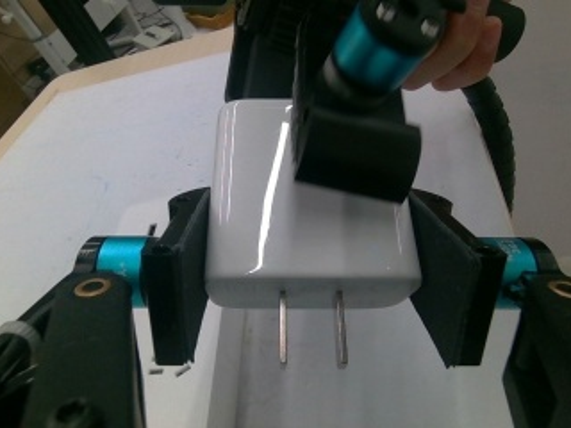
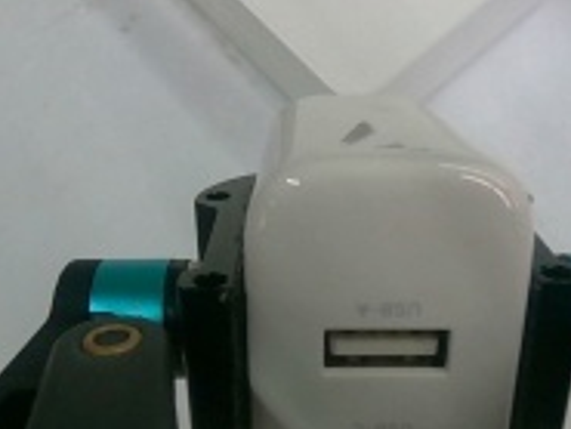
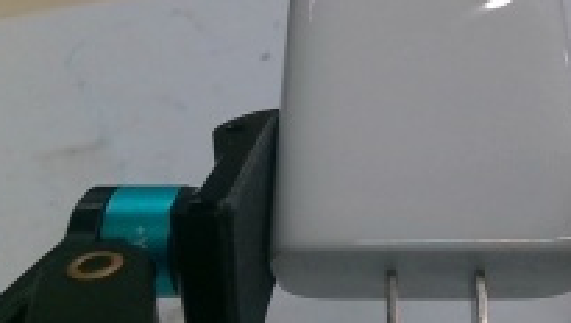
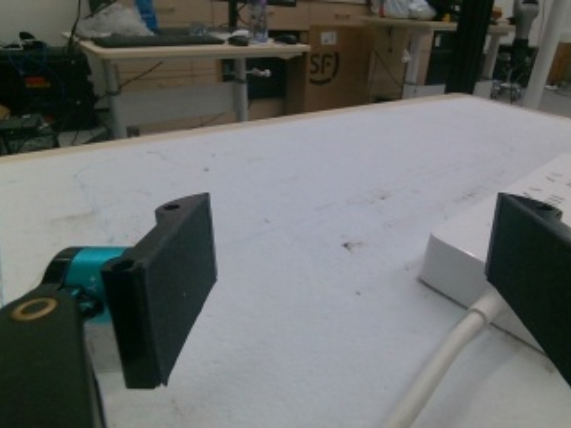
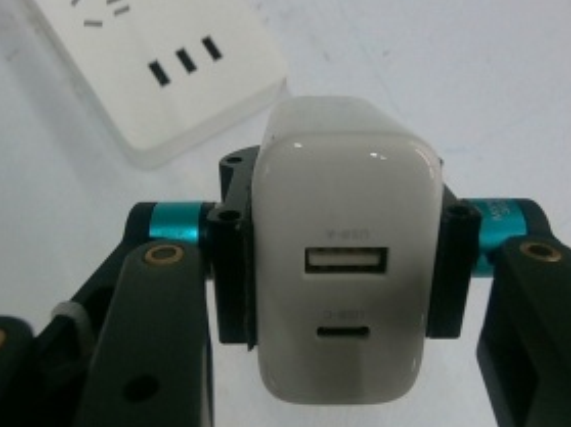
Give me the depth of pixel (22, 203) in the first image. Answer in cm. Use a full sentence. Pixel (22, 203) in the first image appears at a camera distance of 36.9 cm.
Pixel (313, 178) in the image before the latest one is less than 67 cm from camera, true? Yes.
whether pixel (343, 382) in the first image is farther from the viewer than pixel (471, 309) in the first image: Yes.
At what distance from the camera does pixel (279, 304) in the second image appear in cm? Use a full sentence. The z-distance from the camera to pixel (279, 304) in the second image is 8.2 cm.
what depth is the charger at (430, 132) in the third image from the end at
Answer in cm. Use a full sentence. The charger at (430, 132) in the third image from the end is at a depth of 9.3 cm.
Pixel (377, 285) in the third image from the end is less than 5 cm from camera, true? No.
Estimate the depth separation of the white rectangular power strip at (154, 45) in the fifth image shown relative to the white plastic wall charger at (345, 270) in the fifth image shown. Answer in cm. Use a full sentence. Seen from the camera, the white rectangular power strip at (154, 45) in the fifth image shown lies further off than the white plastic wall charger at (345, 270) in the fifth image shown by about 11.7 cm.
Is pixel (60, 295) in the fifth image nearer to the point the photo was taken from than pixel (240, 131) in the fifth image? Yes.
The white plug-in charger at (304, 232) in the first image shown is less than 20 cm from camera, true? Yes.
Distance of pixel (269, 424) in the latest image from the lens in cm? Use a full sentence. In camera coordinates, pixel (269, 424) in the latest image has a depth of 21.5 cm.
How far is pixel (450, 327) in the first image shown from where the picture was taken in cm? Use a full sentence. The camera sees pixel (450, 327) in the first image shown at a depth of 7.9 cm.
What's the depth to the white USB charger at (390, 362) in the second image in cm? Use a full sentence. The range from the camera to the white USB charger at (390, 362) in the second image is 8.4 cm.
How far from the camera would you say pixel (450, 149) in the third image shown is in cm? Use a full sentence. From the lens, pixel (450, 149) in the third image shown is about 9.1 cm away.
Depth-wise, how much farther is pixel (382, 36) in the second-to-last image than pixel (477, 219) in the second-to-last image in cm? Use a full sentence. The offset in depth of pixel (382, 36) in the second-to-last image relative to pixel (477, 219) in the second-to-last image is 236.8 cm.
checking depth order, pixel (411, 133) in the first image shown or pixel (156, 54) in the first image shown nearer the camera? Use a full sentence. Measured from the camera, the closer of pixel (411, 133) in the first image shown and pixel (156, 54) in the first image shown is pixel (411, 133) in the first image shown.
